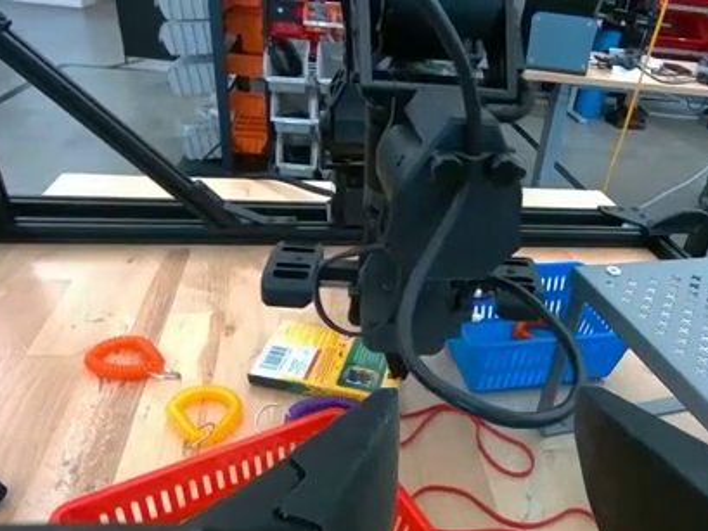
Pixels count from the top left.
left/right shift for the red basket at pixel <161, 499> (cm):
15 left
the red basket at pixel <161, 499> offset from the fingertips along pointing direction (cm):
14
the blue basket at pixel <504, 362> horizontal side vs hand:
right
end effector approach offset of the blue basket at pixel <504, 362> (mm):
286
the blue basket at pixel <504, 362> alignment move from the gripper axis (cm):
4 right, 13 down
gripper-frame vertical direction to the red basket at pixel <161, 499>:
down
